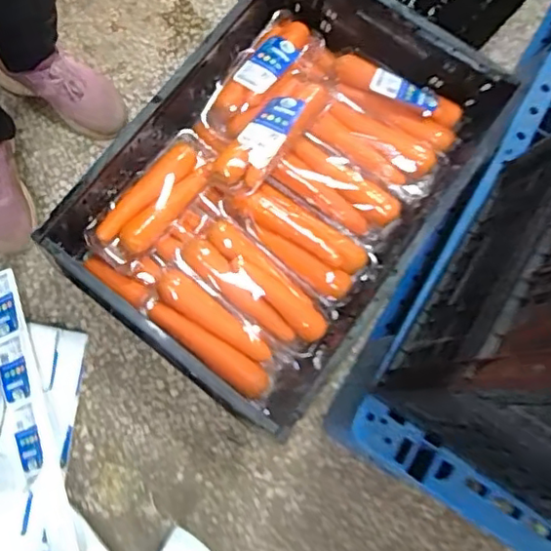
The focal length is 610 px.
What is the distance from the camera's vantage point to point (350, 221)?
36.89 inches

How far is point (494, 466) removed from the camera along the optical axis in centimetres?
82.9

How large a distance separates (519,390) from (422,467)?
1.235 feet

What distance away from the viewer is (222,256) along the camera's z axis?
2.893ft

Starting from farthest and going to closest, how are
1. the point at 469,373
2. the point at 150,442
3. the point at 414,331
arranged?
the point at 150,442
the point at 414,331
the point at 469,373

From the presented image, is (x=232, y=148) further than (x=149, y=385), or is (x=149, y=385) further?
(x=149, y=385)

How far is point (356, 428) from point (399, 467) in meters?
0.07

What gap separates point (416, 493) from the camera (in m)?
1.01

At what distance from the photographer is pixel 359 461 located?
100.0 centimetres

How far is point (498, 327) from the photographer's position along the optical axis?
0.64 m

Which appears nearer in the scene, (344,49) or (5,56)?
(5,56)

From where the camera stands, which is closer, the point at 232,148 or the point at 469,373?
the point at 469,373

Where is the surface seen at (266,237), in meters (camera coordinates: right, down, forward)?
(-0.019, -0.059, 0.911)

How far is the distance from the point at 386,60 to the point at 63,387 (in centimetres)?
73.5

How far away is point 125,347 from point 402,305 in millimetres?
437

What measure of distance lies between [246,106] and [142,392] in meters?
0.47

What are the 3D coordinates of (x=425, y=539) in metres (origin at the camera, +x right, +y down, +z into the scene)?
(0.203, 0.379, 1.006)

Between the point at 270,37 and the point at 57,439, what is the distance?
70.8 cm

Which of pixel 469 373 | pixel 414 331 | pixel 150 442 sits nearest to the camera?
pixel 469 373

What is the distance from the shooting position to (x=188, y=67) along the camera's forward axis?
0.83m

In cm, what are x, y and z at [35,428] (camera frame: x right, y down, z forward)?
(-36.4, 23.0, 88.9)

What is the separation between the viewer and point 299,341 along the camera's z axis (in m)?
0.89

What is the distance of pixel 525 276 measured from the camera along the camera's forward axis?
0.66m
